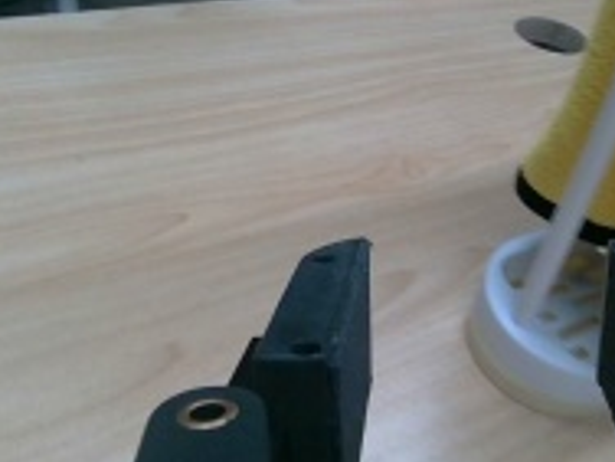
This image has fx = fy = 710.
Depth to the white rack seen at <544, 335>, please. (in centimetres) Roughly 22.2cm.
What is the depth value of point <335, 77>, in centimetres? Roughly 38.3cm.
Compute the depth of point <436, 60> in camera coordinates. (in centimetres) Roughly 40.8cm.
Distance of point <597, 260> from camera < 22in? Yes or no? Yes.
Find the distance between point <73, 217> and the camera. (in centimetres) Roughly 28.5cm.
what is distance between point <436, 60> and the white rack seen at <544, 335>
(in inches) Roughly 9.0in.
